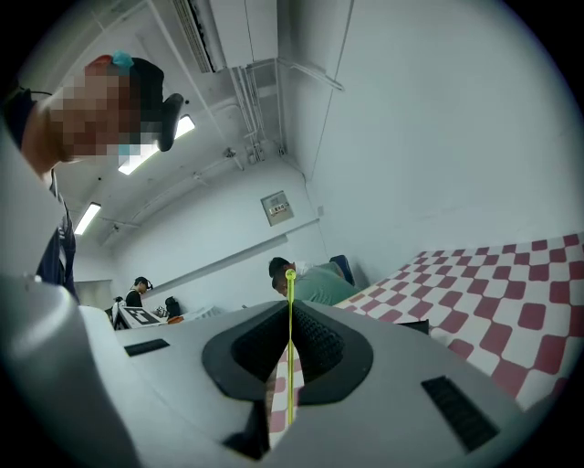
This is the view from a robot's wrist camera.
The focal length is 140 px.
> What is the depth value of the point at (x=166, y=212)?
8.2 ft
> Is the point at (x=208, y=207) nearer to the camera than the point at (x=325, y=138), or the other way round?
The point at (x=325, y=138)
> Compare the point at (x=246, y=107) with the point at (x=182, y=214): which one is closer to the camera?
The point at (x=246, y=107)
